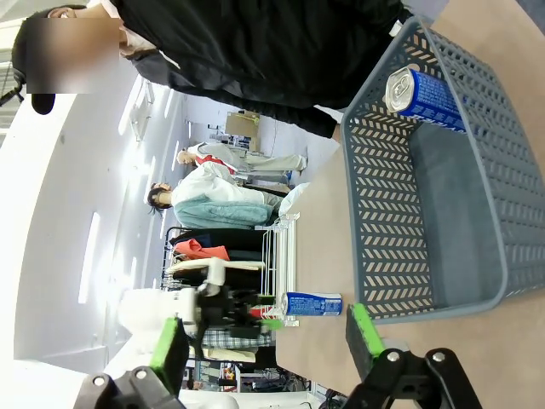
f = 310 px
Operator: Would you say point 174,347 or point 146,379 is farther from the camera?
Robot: point 174,347
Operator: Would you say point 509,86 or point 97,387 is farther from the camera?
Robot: point 509,86
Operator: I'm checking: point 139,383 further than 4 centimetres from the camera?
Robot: Yes
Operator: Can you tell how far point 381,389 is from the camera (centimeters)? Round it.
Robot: 8
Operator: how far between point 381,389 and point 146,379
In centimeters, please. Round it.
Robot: 8
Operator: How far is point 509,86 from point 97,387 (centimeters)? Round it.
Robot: 49
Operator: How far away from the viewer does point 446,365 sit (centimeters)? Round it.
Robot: 8
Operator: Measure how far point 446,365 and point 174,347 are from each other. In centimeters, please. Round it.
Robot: 11
